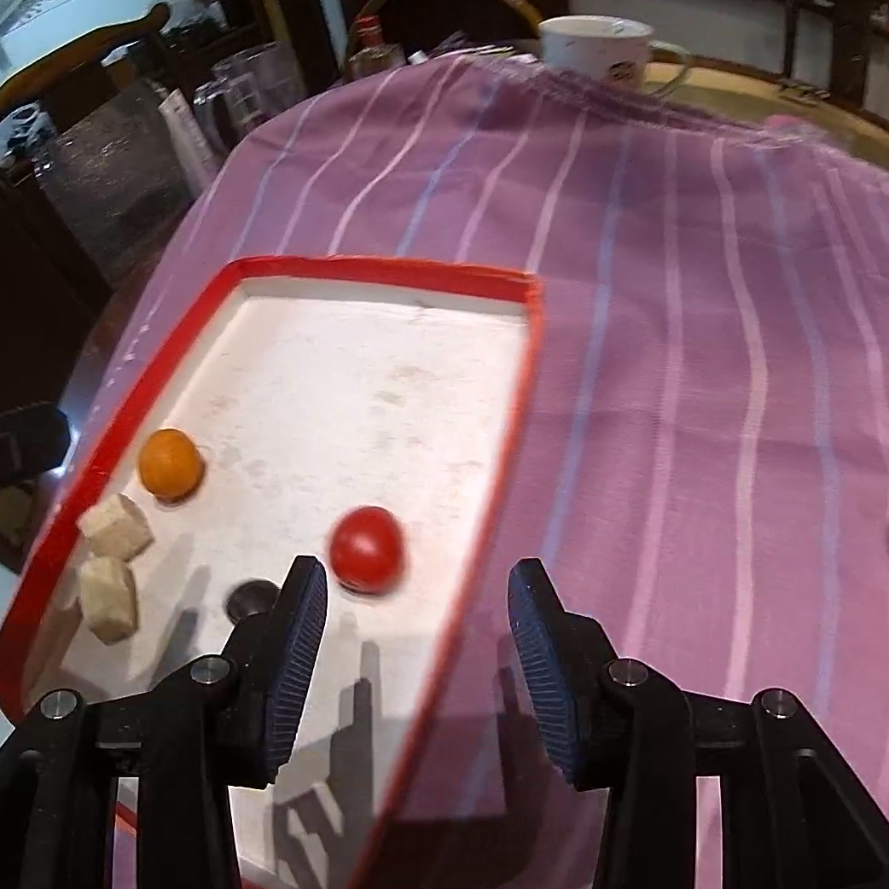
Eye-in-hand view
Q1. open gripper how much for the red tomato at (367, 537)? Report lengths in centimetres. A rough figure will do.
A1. 3 centimetres

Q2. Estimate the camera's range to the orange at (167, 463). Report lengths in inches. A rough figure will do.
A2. 9 inches

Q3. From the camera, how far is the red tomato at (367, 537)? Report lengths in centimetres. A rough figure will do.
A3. 19 centimetres

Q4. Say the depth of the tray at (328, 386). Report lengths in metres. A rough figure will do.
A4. 0.27 metres

